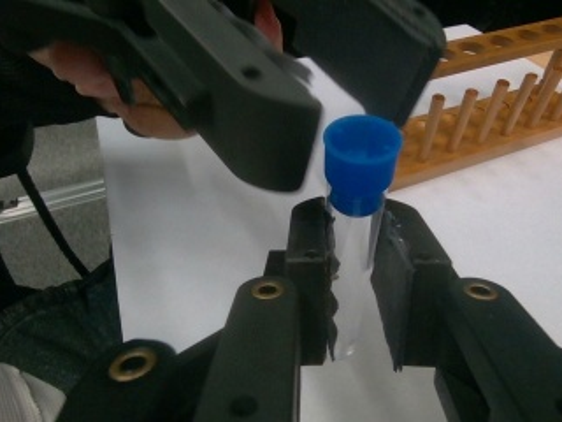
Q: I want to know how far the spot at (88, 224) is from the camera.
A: approximately 1.202 m
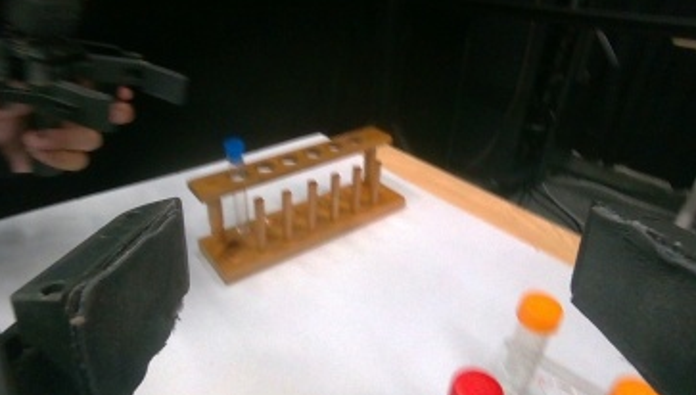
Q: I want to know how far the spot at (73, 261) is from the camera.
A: approximately 0.064 m
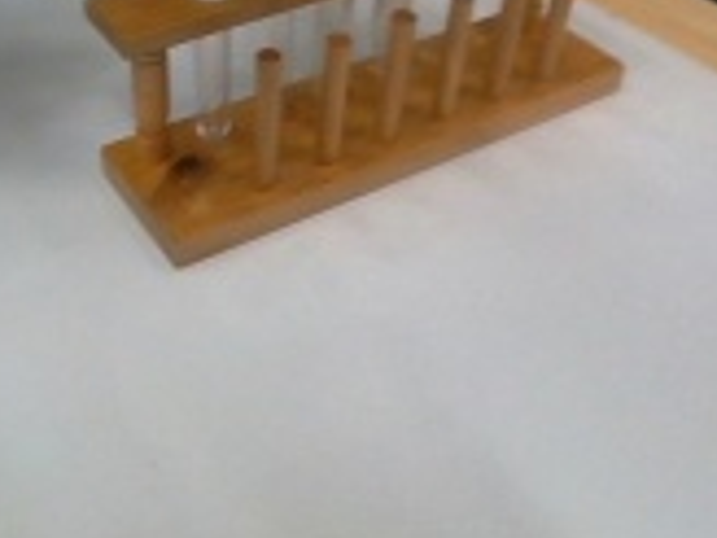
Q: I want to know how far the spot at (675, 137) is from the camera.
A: approximately 0.443 m
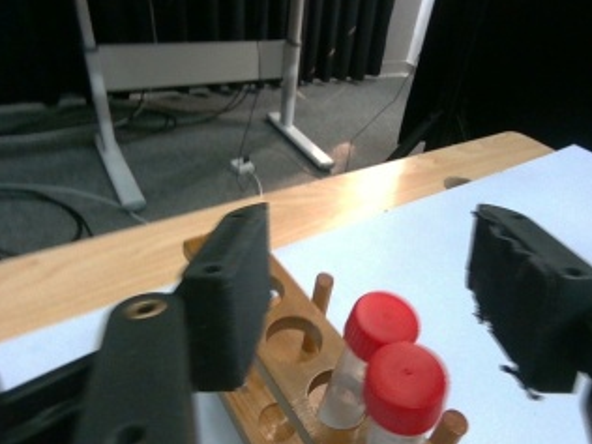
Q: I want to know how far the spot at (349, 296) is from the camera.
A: approximately 0.301 m
